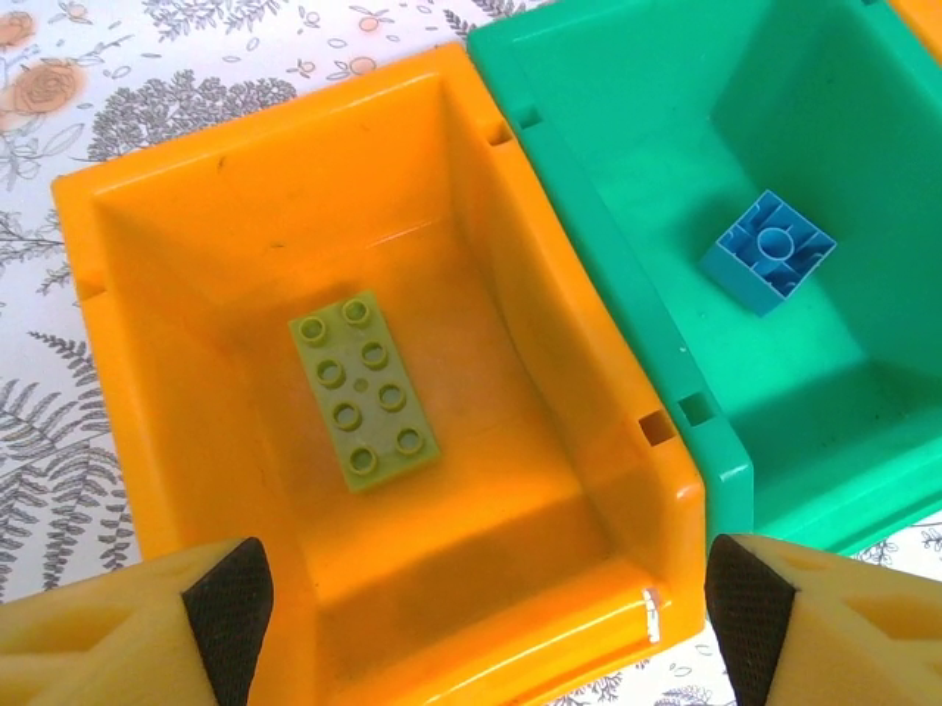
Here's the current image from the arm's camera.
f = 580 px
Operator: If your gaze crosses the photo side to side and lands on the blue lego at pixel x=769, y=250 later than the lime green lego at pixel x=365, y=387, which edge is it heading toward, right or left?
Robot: right
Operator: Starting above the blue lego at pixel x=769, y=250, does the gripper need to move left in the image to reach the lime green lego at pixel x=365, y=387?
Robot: yes
